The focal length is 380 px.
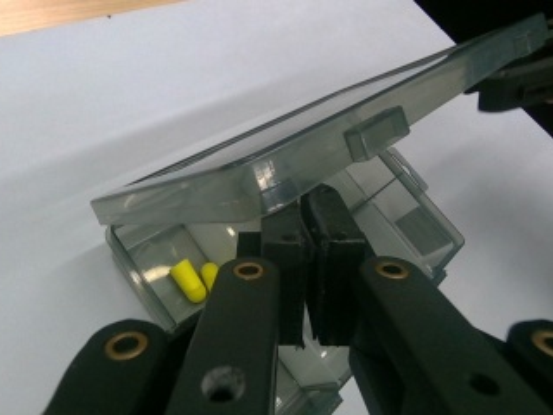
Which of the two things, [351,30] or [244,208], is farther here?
[351,30]

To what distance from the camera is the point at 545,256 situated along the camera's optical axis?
362 millimetres

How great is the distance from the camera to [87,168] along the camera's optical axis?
0.746ft

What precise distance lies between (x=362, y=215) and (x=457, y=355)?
7.97 inches

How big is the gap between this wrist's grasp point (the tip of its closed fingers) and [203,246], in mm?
127

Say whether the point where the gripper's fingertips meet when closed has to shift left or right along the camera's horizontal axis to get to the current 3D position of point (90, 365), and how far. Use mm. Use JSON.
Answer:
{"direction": "left", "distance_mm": 32}

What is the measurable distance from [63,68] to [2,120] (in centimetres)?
5.7

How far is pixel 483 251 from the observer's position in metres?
0.333

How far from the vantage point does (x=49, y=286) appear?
0.191m

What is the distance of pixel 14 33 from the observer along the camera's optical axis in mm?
275

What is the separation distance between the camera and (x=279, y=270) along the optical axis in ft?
0.267

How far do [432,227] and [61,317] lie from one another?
244 mm

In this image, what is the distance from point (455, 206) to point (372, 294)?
1.026ft

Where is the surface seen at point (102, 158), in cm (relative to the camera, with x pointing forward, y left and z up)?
(23.5, 11.1, 3.2)

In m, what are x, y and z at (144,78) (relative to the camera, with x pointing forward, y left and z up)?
(0.276, 0.099, 0.096)

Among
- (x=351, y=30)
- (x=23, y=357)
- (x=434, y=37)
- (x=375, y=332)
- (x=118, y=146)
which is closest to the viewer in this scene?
(x=375, y=332)

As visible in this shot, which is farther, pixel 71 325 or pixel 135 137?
pixel 135 137

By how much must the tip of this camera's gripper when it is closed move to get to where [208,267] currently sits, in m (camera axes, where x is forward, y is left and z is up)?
(0.106, 0.044, -0.033)

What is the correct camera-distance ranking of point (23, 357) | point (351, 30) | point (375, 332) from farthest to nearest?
point (351, 30) > point (23, 357) > point (375, 332)

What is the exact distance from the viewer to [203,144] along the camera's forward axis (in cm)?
27.0

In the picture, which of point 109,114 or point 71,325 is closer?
point 71,325

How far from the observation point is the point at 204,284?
0.217 metres

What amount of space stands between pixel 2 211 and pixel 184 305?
11.2 cm

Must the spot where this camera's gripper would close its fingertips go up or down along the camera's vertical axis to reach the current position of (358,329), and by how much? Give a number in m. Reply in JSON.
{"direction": "down", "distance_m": 0.023}

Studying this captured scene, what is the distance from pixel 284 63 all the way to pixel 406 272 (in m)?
0.310

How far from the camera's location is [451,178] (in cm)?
36.3

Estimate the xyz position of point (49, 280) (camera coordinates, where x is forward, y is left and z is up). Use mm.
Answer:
(192, 120, -39)
